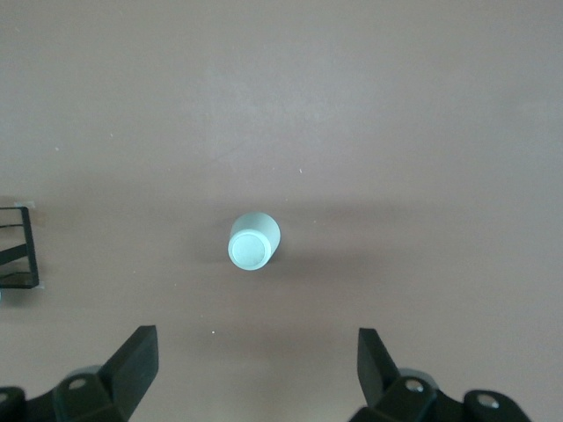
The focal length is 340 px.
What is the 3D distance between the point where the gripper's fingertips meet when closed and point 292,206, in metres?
0.360

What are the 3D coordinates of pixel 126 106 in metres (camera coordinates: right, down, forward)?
(-0.231, -0.155, 0.496)

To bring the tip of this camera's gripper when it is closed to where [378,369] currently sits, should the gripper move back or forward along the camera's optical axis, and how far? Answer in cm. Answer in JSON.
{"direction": "back", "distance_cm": 4.8}

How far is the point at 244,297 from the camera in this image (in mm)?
544

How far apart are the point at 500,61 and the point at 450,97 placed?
0.082 metres

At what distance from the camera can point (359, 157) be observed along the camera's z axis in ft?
1.645

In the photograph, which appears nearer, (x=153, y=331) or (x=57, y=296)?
(x=153, y=331)

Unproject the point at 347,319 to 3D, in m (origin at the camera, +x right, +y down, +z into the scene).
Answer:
(0.103, 0.172, 0.546)

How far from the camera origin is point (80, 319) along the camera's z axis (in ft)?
1.828

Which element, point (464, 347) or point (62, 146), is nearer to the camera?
point (62, 146)

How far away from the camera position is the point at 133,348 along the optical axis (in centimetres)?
12.8

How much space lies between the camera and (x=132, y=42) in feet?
1.576

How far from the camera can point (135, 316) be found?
0.554 m

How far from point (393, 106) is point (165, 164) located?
345 mm

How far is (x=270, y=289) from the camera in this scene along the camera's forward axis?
0.540m

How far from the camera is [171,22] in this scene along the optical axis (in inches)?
18.69

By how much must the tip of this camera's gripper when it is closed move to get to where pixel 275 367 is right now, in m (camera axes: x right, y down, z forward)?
(-0.002, 0.199, 0.400)

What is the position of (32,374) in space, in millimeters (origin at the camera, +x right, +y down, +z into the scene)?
(-428, 278, 575)

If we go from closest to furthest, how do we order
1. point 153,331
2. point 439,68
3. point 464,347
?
point 153,331 → point 439,68 → point 464,347

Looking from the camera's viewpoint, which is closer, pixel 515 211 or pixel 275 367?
pixel 515 211

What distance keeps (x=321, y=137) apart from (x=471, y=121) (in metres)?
0.218

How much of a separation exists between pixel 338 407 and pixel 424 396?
552mm

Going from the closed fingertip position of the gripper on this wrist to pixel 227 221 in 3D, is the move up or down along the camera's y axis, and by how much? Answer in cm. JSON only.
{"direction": "up", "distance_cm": 4.5}

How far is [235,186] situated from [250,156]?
0.051 meters

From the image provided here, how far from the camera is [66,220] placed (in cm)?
52.8

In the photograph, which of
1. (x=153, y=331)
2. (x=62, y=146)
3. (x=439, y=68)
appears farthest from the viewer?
(x=62, y=146)

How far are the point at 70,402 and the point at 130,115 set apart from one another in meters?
0.475
